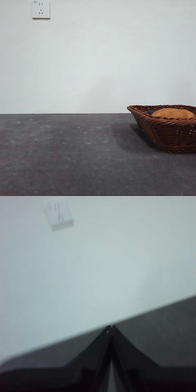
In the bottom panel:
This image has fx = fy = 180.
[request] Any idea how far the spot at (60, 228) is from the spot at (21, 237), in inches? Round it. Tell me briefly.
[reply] The straight-line distance between the spot at (60, 228) and the spot at (21, 237) is 6 inches.
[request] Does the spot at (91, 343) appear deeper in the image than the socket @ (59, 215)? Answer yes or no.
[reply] no
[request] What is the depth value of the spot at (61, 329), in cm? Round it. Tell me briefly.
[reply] The distance from the camera to the spot at (61, 329) is 83 centimetres.
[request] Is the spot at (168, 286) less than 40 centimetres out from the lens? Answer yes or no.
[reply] no
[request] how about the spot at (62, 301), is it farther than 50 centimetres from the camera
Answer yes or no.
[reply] yes
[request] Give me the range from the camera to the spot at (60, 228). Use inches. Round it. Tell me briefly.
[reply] The camera is separated from the spot at (60, 228) by 29 inches.
